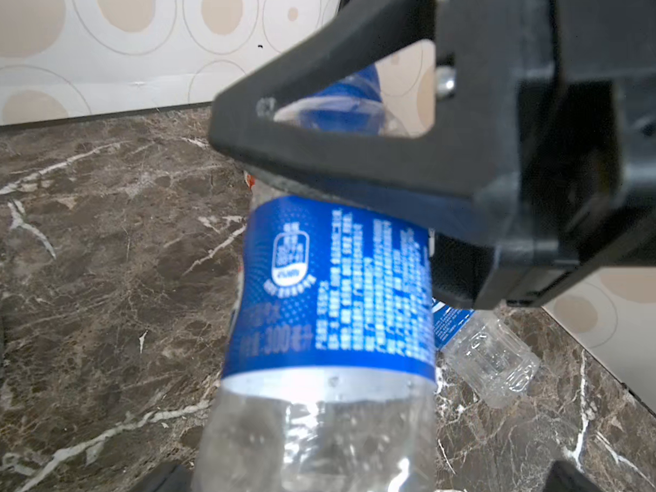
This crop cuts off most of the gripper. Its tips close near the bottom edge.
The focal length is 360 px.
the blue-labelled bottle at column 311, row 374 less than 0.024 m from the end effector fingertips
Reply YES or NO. NO
